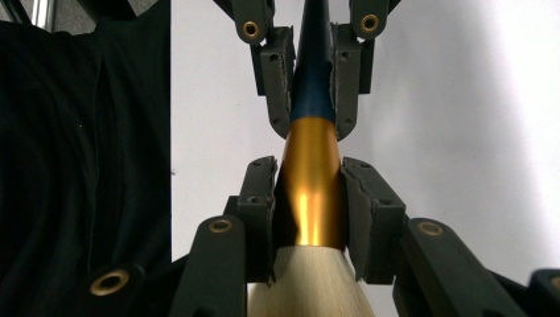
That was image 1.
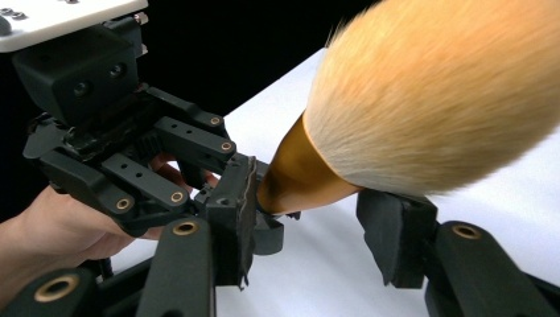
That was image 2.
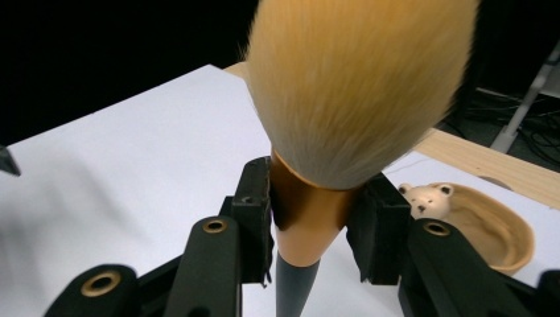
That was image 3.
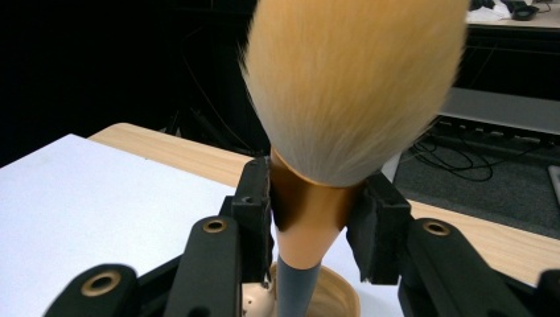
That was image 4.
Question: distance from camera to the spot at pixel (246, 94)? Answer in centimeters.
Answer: 135.9

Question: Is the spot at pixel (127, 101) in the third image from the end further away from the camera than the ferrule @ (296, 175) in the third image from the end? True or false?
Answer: true

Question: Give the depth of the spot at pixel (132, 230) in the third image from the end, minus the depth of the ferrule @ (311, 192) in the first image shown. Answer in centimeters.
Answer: 4.8

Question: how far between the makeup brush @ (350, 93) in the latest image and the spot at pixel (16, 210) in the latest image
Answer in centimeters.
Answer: 50.1

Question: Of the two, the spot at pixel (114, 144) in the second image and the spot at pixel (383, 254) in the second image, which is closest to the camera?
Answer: spot at pixel (383, 254) in the second image

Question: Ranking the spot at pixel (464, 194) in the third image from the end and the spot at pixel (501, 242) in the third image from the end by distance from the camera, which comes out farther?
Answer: spot at pixel (464, 194) in the third image from the end

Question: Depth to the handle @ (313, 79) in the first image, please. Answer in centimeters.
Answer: 9.7

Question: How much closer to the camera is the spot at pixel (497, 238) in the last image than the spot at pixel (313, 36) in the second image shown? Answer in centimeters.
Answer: 66.1

